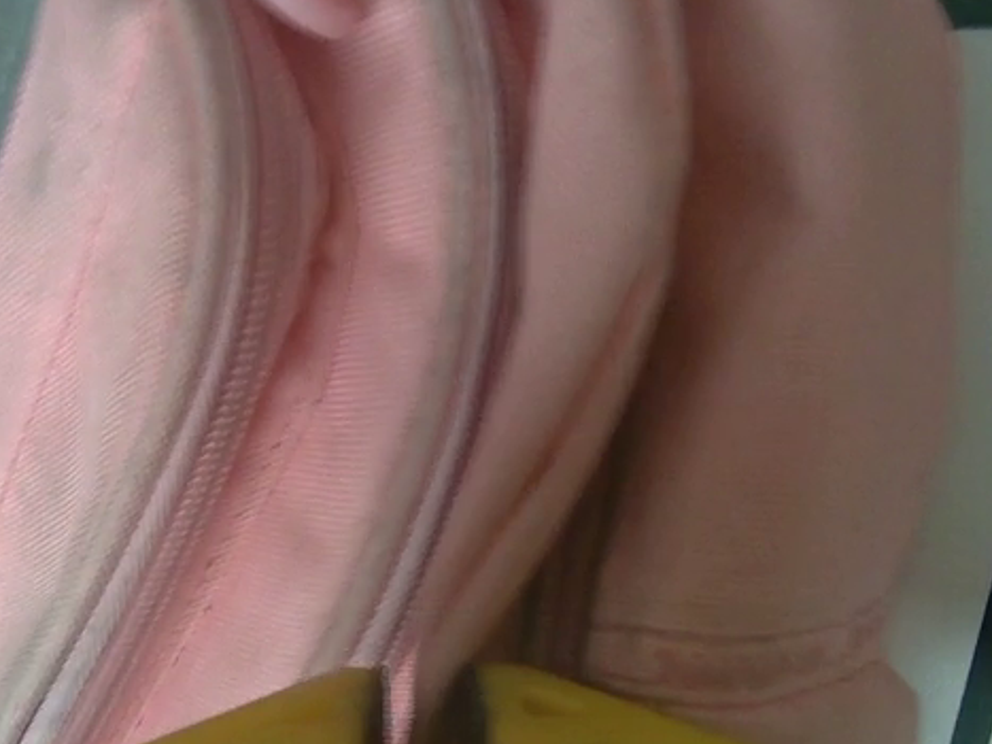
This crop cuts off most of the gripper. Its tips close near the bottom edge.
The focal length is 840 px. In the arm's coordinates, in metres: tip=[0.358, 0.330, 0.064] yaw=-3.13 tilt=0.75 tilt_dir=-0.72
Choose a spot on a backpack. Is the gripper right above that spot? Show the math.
Backpack: pixel (262, 305)
Spot straight below the gripper: (425, 707)
Gap right in the picture: about -0.024 m
Gap up in the picture: about 0.046 m
Picture right, in the arm's axes = (cos(yaw), sin(yaw)) = (cos(-3.13), sin(-3.13)) = (-1.000, -0.012)
Picture up, in the arm's axes = (-sin(yaw), cos(yaw)) = (0.012, -1.000)
Move = gap right * picture right + gap up * picture up = -0.024 * (-1.000, -0.012) + 0.046 * (0.012, -1.000) = (0.025, -0.046) m
Goal = tip + move = (0.358, 0.330) + (0.025, -0.046) = (0.383, 0.284) m
Length of the move = sqrt(0.025^2 + (-0.046)^2) = 0.052 m
Lined up (within 0.02 m)? 0.052 >= 0.02, so no
